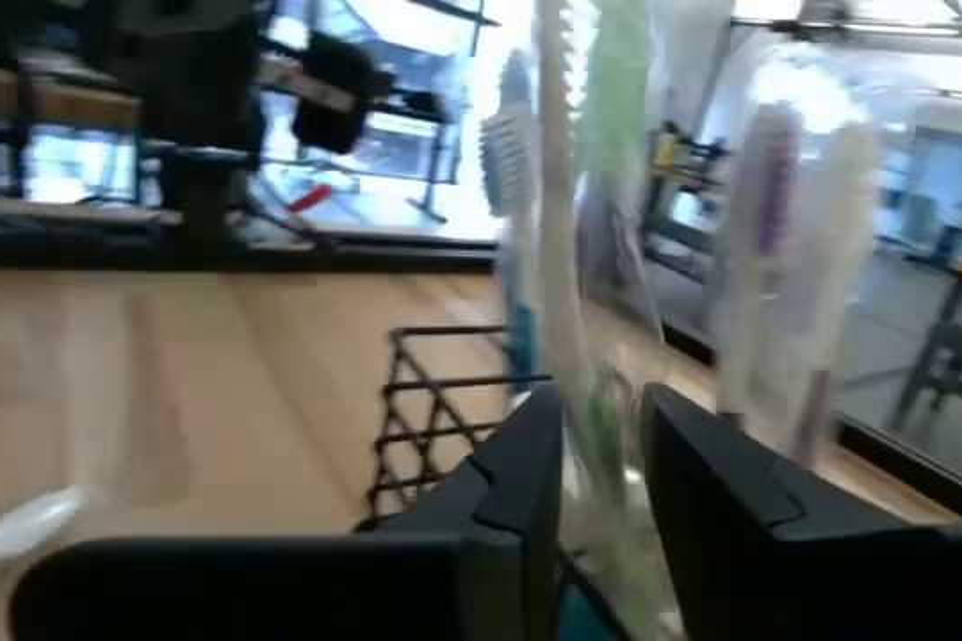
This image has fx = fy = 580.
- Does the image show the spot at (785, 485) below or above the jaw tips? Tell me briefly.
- In the image, the spot at (785, 485) is below the jaw tips.
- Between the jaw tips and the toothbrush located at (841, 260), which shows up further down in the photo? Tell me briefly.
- In the photo, the jaw tips appear further down.
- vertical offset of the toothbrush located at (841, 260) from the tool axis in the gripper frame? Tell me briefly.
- Move the gripper 24 mm up.
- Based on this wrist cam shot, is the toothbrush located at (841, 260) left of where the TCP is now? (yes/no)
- No.
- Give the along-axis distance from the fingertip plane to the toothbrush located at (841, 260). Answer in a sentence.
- The approach depth from the fingertips to the toothbrush located at (841, 260) is about 23 mm.
